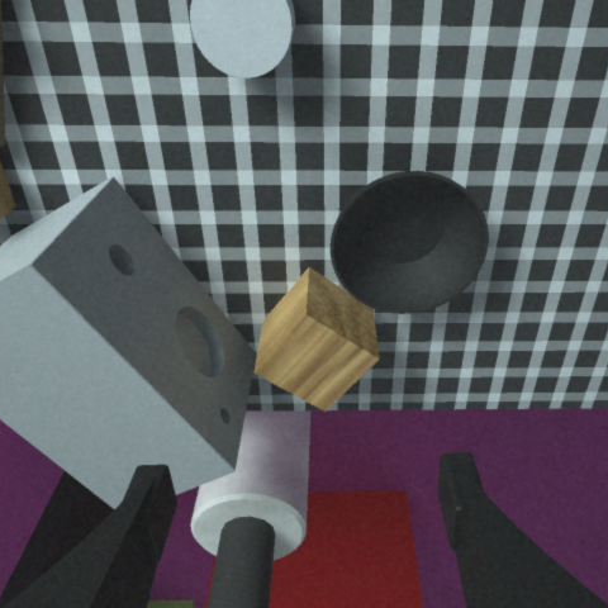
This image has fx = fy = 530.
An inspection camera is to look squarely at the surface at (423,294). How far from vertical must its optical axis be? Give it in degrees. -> 61
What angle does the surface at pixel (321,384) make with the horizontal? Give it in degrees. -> 0
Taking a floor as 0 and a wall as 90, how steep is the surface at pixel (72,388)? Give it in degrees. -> 0
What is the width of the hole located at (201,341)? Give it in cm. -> 4.1
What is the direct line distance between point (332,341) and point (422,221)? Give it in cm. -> 8.3
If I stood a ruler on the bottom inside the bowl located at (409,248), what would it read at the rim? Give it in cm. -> 2.4
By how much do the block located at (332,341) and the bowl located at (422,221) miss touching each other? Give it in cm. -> 1.2
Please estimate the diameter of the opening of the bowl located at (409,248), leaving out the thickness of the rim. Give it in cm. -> 7.8
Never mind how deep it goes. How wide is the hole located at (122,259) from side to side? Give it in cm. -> 1.6
